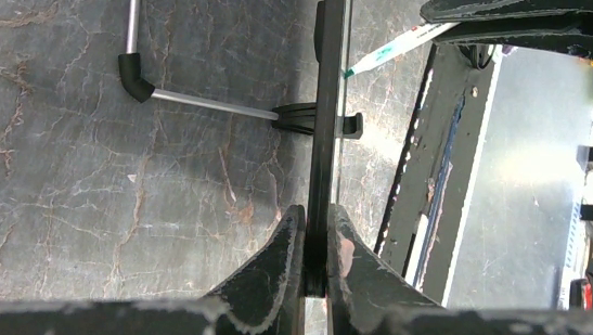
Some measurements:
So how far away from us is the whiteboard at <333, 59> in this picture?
Approx. 4.7 inches

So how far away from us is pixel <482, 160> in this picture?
Approx. 20.5 inches

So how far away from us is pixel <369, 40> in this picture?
Approx. 15.1 inches

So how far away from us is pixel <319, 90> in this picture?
Approx. 4.7 inches

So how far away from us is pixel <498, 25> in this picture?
Approx. 9.6 inches

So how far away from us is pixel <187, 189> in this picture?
Approx. 10.7 inches

